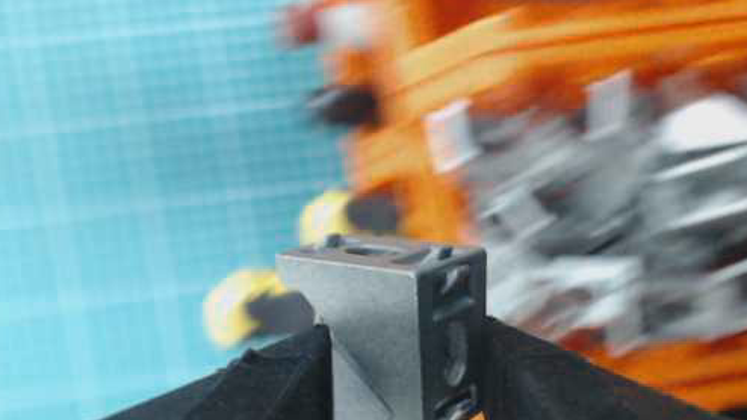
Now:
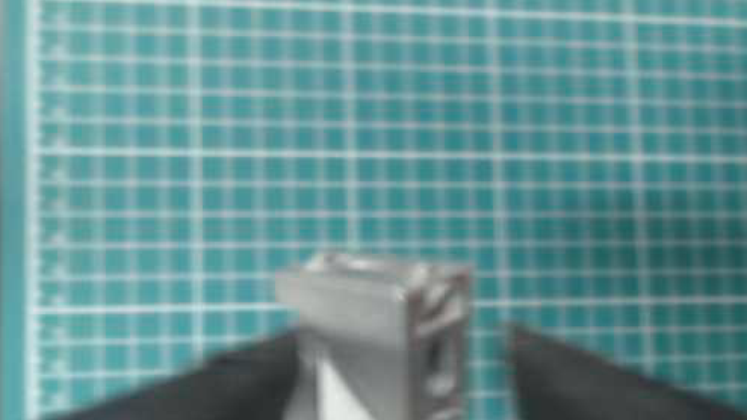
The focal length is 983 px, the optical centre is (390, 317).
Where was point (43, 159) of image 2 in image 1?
out of view
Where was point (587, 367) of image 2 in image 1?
on the gripper
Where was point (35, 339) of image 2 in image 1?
out of view
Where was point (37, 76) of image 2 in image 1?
out of view
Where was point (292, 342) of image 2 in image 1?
on the gripper
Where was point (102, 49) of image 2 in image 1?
out of view
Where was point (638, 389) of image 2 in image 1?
on the gripper
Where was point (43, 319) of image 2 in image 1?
out of view
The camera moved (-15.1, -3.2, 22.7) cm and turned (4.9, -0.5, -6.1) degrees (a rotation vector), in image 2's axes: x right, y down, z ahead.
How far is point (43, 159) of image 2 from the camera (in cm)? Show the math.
In image 1: out of view, so can't triangulate
Depth ≈ 29.0 cm
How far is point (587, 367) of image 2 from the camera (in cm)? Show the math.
In image 1: it moves with the camera, so can't triangulate
Depth ≈ 12.2 cm
